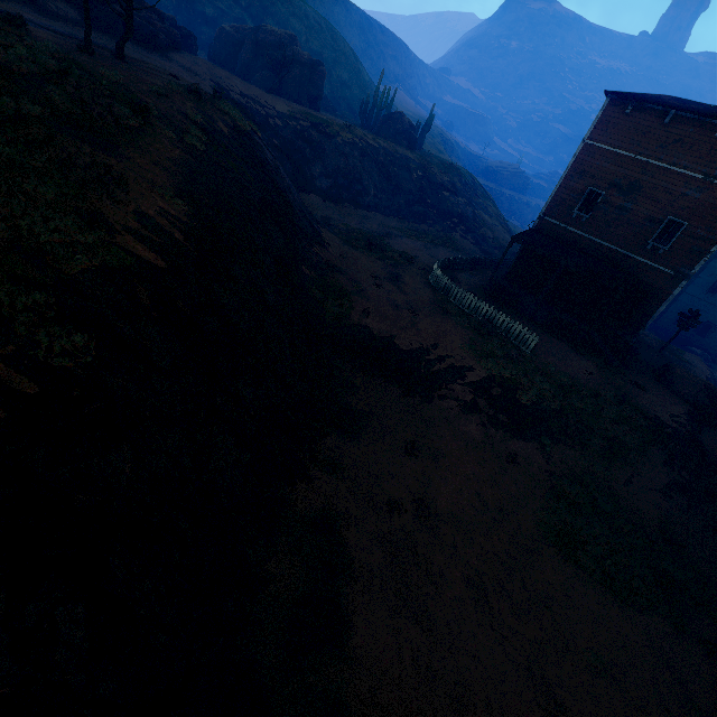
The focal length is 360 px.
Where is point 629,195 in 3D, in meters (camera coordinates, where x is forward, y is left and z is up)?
(18.38, -13.87, 8.35)

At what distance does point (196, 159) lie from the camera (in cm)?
1169

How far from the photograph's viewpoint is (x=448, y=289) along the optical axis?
2030 cm

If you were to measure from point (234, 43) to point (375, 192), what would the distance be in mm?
21802

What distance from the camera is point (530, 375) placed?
630 inches

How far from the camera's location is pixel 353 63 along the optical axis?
58625mm

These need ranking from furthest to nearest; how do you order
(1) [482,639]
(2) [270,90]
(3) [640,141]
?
(2) [270,90], (3) [640,141], (1) [482,639]

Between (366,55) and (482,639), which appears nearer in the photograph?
(482,639)

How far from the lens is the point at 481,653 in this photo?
791cm

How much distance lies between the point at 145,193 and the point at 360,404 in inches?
358

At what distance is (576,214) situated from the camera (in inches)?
787

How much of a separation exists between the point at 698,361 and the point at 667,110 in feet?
61.9

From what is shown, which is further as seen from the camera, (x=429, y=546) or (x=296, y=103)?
(x=296, y=103)

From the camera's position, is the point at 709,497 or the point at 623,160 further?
the point at 623,160

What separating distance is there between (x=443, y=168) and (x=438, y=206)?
6.99 metres

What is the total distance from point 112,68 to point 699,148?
24584mm

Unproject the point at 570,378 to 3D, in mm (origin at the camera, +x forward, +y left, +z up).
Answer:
(17234, -10206, -943)

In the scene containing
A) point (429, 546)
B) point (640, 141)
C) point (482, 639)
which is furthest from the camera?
point (640, 141)

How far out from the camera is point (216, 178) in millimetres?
11812

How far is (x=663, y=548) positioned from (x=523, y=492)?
5271mm

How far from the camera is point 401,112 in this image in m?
40.6

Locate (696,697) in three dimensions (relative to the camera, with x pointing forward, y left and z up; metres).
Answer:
(8.62, -8.13, -8.15)

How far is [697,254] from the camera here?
56.4ft
